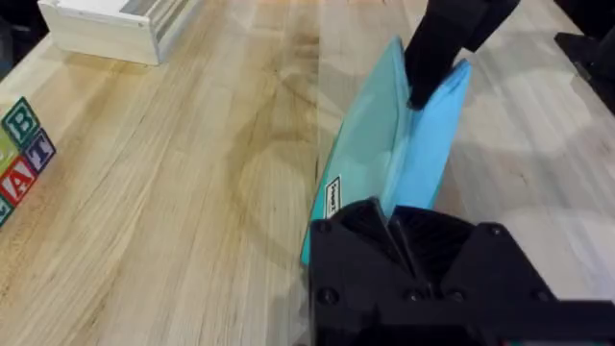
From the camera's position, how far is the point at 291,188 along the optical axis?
12.18 inches

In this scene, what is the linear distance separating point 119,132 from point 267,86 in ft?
0.520

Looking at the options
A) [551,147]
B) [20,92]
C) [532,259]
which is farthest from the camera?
[551,147]

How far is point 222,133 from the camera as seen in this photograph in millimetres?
342

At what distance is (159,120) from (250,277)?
7.31 inches

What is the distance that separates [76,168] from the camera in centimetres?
29.6

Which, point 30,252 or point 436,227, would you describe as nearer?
point 436,227

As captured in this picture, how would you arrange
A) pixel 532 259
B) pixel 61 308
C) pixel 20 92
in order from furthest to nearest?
pixel 20 92, pixel 532 259, pixel 61 308

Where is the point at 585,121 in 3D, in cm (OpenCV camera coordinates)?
(34.2, -6.7, 42.8)

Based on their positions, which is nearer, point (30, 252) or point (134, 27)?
point (30, 252)

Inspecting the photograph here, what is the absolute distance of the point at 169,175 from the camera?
30.3 centimetres

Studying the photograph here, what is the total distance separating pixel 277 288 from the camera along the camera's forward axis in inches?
9.90

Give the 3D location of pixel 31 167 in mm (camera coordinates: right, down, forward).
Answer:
(-216, -7, 277)

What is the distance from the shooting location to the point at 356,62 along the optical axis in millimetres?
447

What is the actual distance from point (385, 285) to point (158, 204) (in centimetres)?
22.6

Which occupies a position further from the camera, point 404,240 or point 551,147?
point 551,147

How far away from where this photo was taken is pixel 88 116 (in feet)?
1.098

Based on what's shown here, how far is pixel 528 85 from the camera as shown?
0.464 meters

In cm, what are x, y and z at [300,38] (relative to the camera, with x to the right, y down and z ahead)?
(-0.6, -18.4, 46.7)

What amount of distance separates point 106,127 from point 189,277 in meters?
0.176

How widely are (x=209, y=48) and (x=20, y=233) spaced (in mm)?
278

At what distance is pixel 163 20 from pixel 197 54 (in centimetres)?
4.9

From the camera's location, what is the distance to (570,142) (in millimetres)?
398
